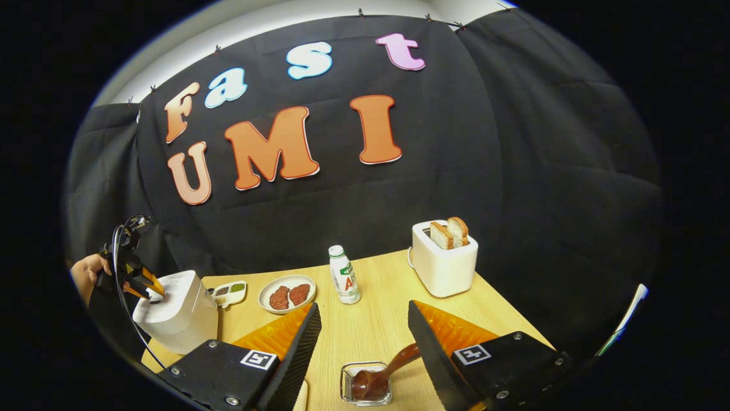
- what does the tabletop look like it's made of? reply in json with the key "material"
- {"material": "wood"}
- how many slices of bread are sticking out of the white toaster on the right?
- there are two slices of bread sticking out.
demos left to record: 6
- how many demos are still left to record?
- there are 6 demos left to record.
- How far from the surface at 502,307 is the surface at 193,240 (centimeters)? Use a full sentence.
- The vector from the surface at 193,240 to the surface at 502,307 has a length of 132.9 centimeters.
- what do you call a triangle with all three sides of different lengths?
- a scalene triangle
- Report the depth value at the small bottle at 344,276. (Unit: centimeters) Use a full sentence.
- The small bottle at 344,276 is at a depth of 49.3 centimeters.
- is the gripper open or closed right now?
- it's open
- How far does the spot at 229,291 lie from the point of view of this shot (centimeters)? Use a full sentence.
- From the viewpoint of this photo, the spot at 229,291 is 61.4 centimeters away.
